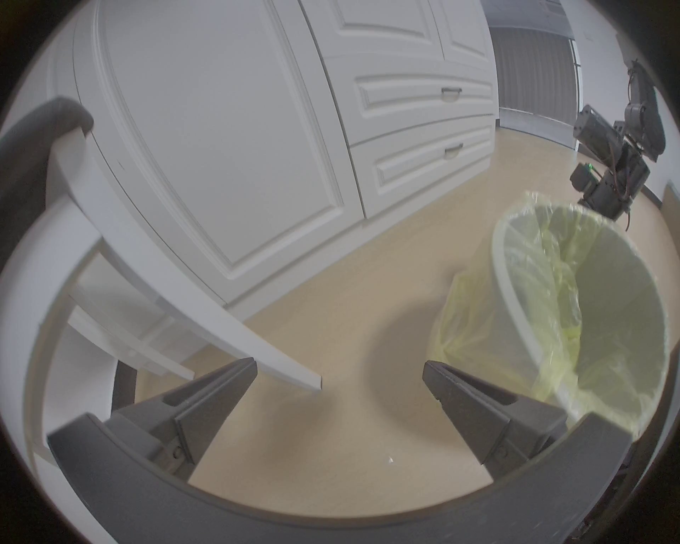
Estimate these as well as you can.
Operator: What is the depth value of pixel 194,362? Report lengths in cm.
Robot: It's 40.0 cm away.
Operator: Give the depth of pixel 354,316 relative to the camera. Report lengths in cm.
Robot: Around 38.3 cm.
Operator: How far does pixel 354,316 sit from pixel 198,167? Report lengths in cm.
Robot: Close to 40.2 cm.
Operator: What is the depth value of pixel 232,171? Report lengths in cm.
Robot: Somewhere near 26.0 cm.
Operator: depth of pixel 276,411 relative to pixel 198,167, how much more
Report lengths in cm.
Robot: Depth difference is 5.6 cm.
